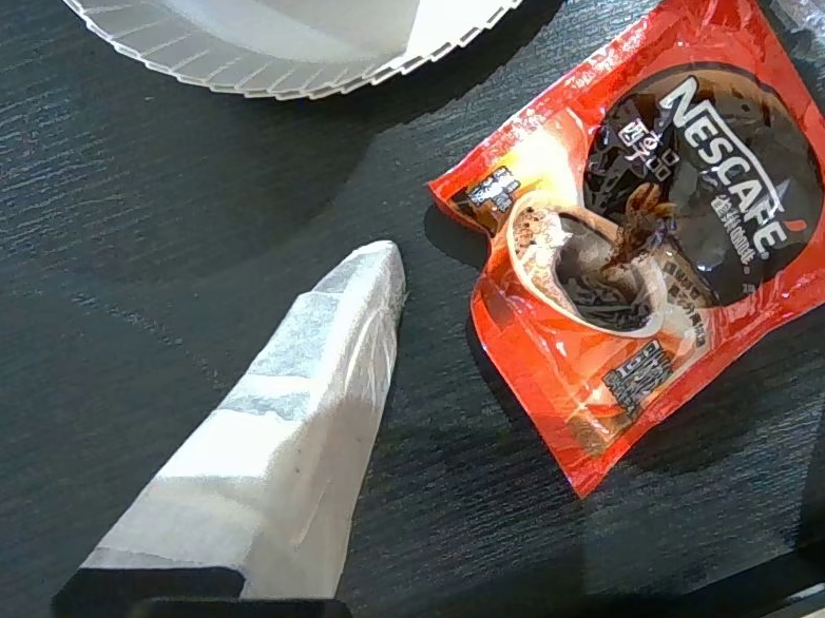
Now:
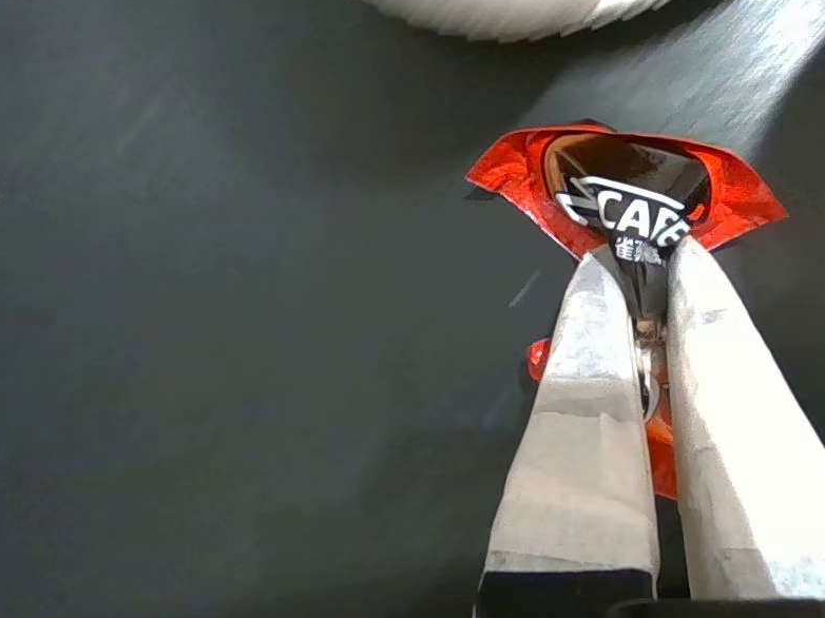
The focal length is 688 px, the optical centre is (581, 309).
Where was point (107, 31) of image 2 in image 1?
out of view
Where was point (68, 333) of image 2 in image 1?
out of view
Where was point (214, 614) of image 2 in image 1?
out of view
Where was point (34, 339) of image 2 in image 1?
out of view
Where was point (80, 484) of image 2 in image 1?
out of view
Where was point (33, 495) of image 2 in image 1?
out of view
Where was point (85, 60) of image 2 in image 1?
out of view
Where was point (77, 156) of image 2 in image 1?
out of view
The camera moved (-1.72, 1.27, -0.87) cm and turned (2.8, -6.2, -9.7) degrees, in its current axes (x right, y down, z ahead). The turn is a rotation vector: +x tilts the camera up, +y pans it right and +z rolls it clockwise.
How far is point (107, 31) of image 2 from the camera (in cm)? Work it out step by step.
Match in image 1: out of view, so can't triangulate
Estimated depth ≈ 13.8 cm
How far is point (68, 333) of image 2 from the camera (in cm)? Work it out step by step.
Match in image 1: out of view, so can't triangulate
Estimated depth ≈ 14.5 cm
